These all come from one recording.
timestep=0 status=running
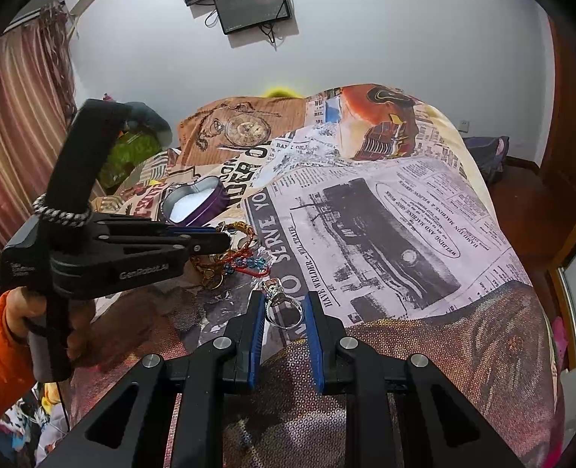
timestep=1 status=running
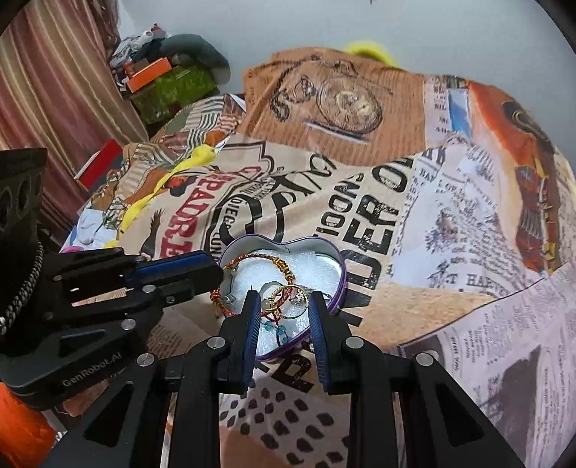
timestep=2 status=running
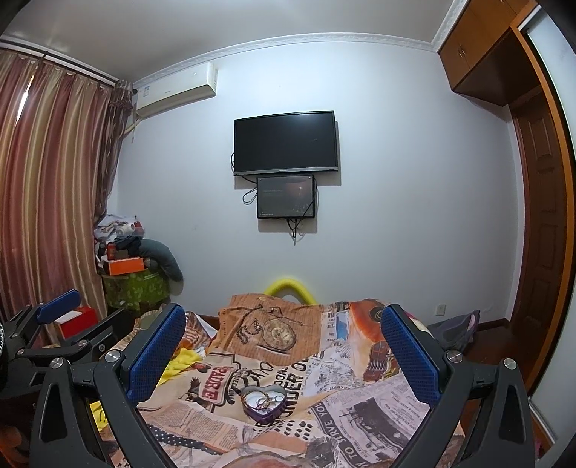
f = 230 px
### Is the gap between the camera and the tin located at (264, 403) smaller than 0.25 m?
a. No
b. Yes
a. No

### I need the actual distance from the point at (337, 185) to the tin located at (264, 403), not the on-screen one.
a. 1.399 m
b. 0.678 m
a. 1.399 m

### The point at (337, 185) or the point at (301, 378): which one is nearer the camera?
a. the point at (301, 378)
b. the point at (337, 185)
a. the point at (301, 378)

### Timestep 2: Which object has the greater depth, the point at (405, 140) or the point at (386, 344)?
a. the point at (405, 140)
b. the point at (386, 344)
a. the point at (405, 140)

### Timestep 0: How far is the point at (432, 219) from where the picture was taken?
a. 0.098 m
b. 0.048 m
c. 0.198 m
c. 0.198 m

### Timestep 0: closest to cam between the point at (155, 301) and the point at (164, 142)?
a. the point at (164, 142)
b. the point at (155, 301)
b. the point at (155, 301)

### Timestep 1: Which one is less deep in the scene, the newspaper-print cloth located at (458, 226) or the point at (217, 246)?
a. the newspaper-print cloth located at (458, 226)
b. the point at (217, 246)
a. the newspaper-print cloth located at (458, 226)

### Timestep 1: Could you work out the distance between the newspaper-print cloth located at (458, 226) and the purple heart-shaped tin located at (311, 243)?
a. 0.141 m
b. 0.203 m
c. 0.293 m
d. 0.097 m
a. 0.141 m

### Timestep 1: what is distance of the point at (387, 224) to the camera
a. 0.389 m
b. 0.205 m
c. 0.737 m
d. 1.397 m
b. 0.205 m

